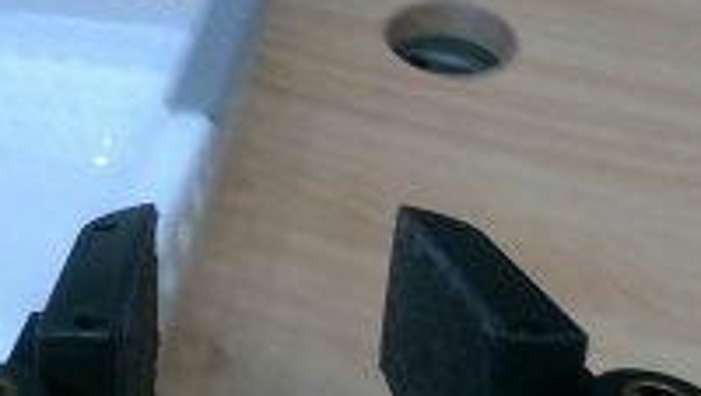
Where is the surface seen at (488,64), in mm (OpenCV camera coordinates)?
(52, -52, 321)

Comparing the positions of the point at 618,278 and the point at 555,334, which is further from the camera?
the point at 618,278

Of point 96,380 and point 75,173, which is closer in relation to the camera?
point 96,380

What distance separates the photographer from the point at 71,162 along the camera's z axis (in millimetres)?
248

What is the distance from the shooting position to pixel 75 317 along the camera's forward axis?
0.070 m

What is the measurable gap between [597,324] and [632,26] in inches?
5.66

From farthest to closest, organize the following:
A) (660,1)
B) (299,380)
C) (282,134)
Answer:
(660,1), (282,134), (299,380)

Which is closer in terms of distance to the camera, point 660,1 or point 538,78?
point 538,78

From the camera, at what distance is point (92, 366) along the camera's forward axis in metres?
0.068

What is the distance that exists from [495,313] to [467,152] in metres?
0.191

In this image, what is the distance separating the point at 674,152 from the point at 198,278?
162mm

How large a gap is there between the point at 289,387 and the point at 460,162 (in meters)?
0.101

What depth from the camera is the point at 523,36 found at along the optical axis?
0.313m

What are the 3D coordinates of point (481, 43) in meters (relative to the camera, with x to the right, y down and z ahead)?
(0.051, -0.062, 0.327)

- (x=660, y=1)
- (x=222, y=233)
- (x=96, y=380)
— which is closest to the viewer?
(x=96, y=380)

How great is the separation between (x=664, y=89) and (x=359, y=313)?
0.486 feet

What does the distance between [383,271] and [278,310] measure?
34 mm

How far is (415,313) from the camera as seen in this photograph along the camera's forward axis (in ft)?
0.311

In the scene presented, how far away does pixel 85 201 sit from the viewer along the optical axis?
237mm

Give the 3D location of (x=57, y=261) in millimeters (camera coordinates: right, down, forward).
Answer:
(-89, 19, 220)

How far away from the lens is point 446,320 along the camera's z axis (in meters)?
0.086

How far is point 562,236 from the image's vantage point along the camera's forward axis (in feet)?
0.806

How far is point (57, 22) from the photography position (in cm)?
29.4
